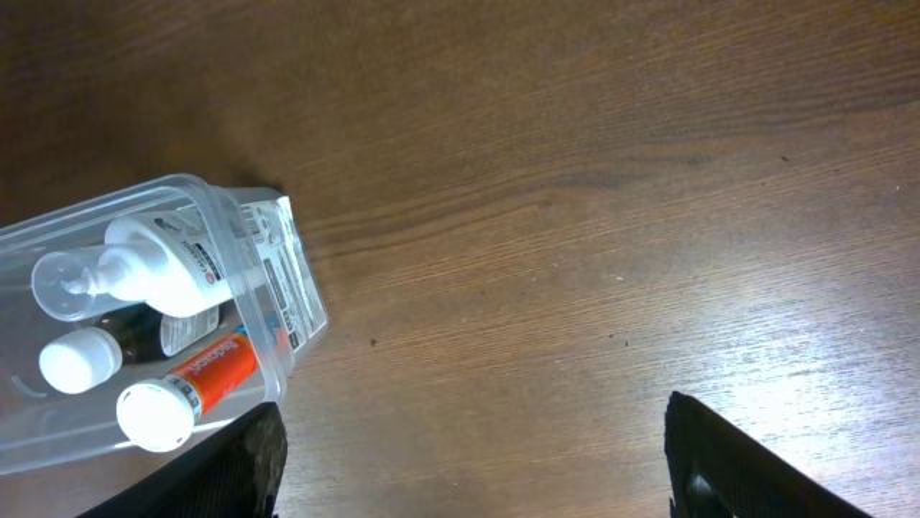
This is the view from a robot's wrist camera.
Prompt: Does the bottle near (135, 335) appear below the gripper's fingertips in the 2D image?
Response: No.

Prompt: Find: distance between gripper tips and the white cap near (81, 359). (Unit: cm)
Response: About 23.2 centimetres.

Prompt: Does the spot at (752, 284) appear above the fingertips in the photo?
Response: Yes.

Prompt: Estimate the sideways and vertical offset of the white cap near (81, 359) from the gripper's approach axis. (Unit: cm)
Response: 18.8 centimetres left; 7.1 centimetres down.

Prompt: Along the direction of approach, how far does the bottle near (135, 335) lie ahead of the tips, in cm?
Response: About 14.7 centimetres.

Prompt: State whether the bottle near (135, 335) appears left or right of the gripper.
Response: Left.

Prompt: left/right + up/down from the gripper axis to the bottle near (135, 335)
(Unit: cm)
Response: 18.3 centimetres left; 7.9 centimetres down.

